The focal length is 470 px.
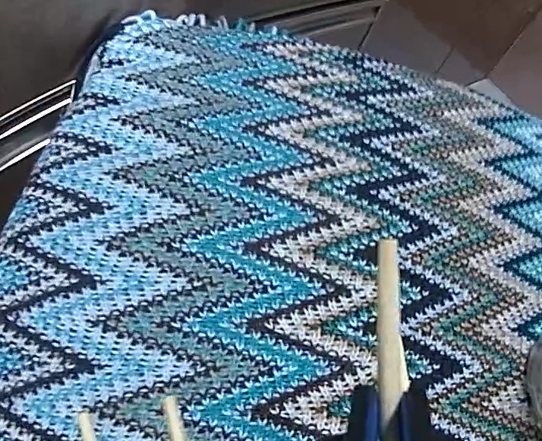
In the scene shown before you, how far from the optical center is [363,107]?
0.296 m

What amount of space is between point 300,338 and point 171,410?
68 mm

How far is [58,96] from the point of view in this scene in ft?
1.013

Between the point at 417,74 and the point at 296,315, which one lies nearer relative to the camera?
the point at 296,315

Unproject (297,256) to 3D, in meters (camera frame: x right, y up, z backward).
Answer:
(0.013, -0.018, -0.233)

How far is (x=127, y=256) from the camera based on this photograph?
21.7 centimetres

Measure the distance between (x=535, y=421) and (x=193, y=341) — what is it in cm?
18.4

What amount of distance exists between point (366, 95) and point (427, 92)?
51 millimetres

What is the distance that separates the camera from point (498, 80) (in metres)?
1.014

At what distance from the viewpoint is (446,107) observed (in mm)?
311

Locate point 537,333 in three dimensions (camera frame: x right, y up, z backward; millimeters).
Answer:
(154, -65, -234)

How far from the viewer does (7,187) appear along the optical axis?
0.325 meters

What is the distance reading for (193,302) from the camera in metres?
0.211

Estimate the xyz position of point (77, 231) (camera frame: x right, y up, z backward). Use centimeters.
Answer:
(-9.8, -0.3, -21.9)

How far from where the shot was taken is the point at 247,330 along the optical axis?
0.209m

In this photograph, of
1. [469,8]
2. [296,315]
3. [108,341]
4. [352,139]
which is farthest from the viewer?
[469,8]

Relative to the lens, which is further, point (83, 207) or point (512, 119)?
point (512, 119)

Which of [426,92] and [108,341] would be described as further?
[426,92]

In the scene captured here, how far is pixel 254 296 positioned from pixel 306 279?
0.027 meters

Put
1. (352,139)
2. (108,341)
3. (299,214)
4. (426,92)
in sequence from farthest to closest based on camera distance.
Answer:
(426,92)
(352,139)
(299,214)
(108,341)

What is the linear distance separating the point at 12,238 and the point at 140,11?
0.184m

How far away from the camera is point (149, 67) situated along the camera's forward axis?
11.12 inches

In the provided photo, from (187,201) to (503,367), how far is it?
0.190m
